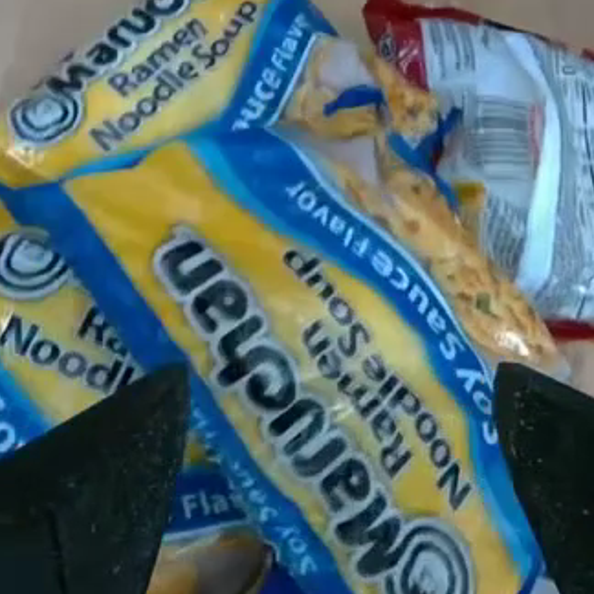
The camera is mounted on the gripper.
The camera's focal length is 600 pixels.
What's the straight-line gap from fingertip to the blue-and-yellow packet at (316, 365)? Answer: 0.9 in
